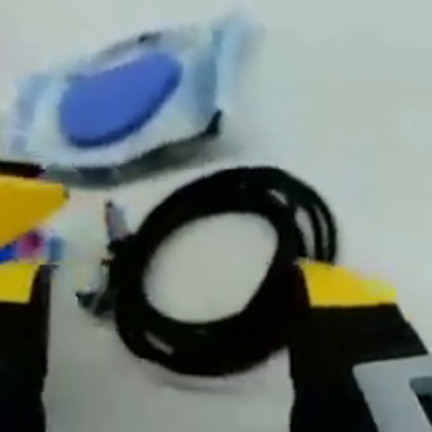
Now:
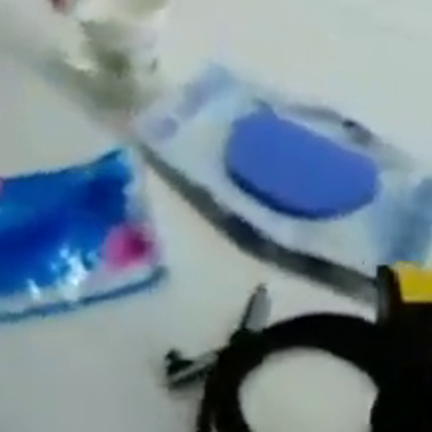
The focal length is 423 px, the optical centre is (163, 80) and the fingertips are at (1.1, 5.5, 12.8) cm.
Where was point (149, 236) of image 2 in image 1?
[36, 226]
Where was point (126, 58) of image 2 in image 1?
out of view
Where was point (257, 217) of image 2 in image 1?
[98, 158]
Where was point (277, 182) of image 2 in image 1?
[104, 122]
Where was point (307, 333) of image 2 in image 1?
[165, 215]
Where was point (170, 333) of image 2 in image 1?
[80, 281]
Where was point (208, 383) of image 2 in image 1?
[116, 298]
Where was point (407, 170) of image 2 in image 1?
[198, 38]
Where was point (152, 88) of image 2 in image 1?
out of view
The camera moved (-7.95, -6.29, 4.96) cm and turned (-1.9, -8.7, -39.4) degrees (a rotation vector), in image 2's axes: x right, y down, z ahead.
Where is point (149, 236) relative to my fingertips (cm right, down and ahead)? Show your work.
In image 1: (36, 226)
Lens distortion: significant, but it mostly cancels in the depth
With the camera's turn undone = (36, 226) rotated by (1.9, 8.7, 39.4) degrees = (44, 118)
Disparity in y = 118 - 236 = -118 px
Pixels from centre = 118 - 80 = 38 px
Depth = (focal length × move down - pixels from centre × move ahead) / disparity = (423 × (-6.29) - 38 × 4.96) / (-118) = (-2660.67 - 188.48) / (-118) = -2849.15 / (-118) = 24.1 cm
Right of the camera ≈ -0.8 cm
Down from the camera ≈ 9.4 cm
Offset = (right, down, depth) - fingertips = (-0.8, 9.4, 24.1) - (1.1, 5.5, 12.8) = (-1.9, 3.9, 11.3) cm
Would the fingertips close on that exact spot? no
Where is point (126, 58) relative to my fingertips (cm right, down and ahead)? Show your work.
In image 1: out of view, so can't triangulate
Estimated depth ≈ 31.9 cm
Right of the camera = (x - centre x) × depth / focal length = (126 - 163) × 31.9 / 423 = -2.8 cm
Down from the camera = (y - centre y) × depth / focal length = (58 - 80) × 31.9 / 423 = -1.7 cm
Offset = (right, down, depth) - fingertips = (-2.8, -1.7, 31.9) - (1.1, 5.5, 12.8) = (-3.9, -7.2, 19.1) cm
Would the fingertips close on that exact spot? no
